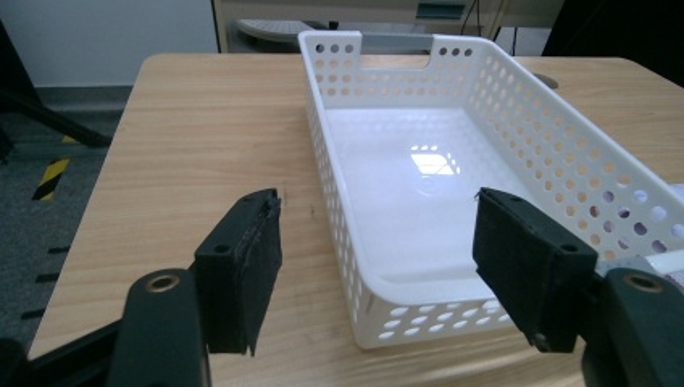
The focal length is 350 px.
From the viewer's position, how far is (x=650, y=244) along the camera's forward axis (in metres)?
0.222

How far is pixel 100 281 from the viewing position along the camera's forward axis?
0.724 ft

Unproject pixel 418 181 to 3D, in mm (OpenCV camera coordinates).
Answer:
(72, -10, 320)

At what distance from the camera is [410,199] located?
302mm

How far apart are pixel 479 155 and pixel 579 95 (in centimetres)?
25.8

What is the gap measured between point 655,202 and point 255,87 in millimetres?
382

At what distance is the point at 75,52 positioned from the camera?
1.177m

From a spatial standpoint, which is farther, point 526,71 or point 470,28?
point 470,28

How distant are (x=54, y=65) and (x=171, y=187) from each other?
51.48 inches

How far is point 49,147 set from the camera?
45.11 inches

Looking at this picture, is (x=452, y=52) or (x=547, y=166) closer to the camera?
(x=547, y=166)

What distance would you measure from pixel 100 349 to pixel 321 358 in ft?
0.522

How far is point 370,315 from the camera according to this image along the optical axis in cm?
16.6

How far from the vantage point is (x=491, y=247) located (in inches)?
3.64

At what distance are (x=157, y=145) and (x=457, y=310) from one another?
0.950 ft

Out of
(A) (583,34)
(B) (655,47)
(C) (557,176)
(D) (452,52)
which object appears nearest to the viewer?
(C) (557,176)

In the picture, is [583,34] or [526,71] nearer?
[526,71]

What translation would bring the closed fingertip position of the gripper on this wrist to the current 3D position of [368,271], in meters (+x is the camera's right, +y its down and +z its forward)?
(0.001, 0.027, 0.037)

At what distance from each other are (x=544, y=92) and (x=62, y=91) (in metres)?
1.551

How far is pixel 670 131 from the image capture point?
44.4 centimetres

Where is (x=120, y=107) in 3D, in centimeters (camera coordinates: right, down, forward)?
(-84.1, -32.7, 132.3)

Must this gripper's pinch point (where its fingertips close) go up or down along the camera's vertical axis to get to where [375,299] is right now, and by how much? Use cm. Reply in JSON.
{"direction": "down", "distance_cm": 3.9}

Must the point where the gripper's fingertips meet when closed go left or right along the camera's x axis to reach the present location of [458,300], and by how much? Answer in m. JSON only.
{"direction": "right", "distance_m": 0.040}

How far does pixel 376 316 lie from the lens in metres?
0.165

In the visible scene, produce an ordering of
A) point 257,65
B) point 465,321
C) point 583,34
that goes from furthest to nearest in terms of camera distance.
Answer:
1. point 583,34
2. point 257,65
3. point 465,321

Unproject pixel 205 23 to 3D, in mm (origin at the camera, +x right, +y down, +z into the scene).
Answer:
(-484, -609, 1246)

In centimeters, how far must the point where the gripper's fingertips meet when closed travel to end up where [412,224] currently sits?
17.6
